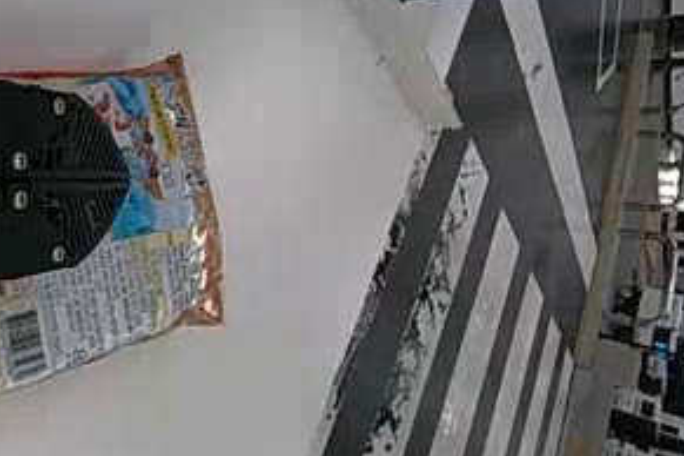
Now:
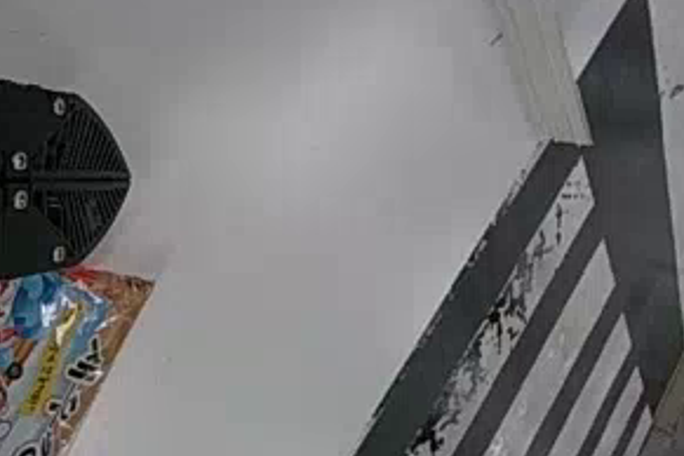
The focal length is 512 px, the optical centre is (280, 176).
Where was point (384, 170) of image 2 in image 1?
[339, 177]
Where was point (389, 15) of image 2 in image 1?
[327, 57]
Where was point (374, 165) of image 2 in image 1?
[331, 174]
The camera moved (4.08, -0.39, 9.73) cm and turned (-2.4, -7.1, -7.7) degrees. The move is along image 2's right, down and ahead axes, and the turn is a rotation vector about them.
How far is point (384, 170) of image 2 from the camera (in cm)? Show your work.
Same point in image 1: (339, 177)
Lens distortion: small
With the camera's turn undone = (339, 177) rotated by (2.4, 7.1, 7.7) degrees = (405, 168)
Shift in x = 405 - 384 = 21 px
Pixels from centre = 405 - 280 = 125 px
Depth = (focal length * move right - pixels from centre * move ahead) / shift = (512 * 4.08 - 125 * 9.73) / 21 = (2088.96 - 1216.25) / 21 = 872.71 / 21 = 41.6 cm
